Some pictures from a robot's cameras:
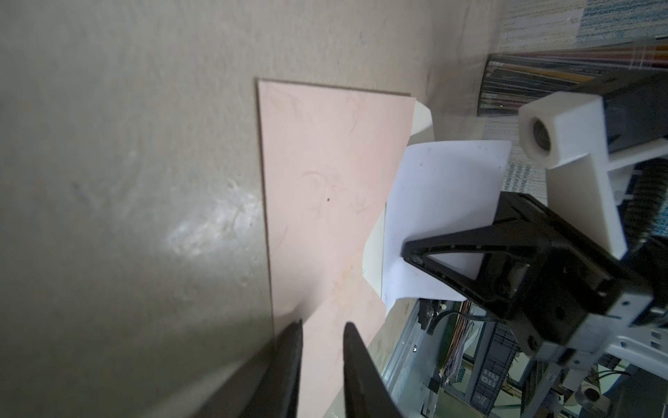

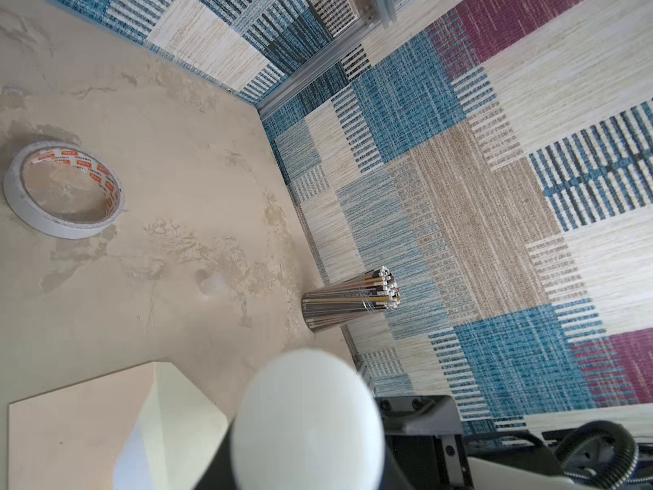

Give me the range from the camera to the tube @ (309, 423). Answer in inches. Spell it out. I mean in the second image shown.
Two inches
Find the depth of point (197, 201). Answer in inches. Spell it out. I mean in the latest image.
Seventeen inches
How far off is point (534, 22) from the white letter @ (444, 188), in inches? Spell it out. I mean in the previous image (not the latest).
Nineteen inches
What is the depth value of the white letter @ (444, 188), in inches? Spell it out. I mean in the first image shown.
Six inches
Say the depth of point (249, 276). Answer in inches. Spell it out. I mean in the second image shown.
Nineteen inches
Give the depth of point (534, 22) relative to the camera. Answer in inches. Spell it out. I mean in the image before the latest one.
Sixteen inches
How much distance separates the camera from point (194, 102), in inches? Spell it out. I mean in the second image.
Twenty inches
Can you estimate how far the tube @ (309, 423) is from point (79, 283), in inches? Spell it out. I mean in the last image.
Twelve inches
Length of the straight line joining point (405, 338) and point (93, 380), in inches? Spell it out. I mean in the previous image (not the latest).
Twelve inches
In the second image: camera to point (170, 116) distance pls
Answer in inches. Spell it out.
Seventeen inches
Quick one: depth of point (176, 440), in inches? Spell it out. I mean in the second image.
Eleven inches
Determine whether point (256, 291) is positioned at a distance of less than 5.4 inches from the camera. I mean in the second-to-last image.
Yes
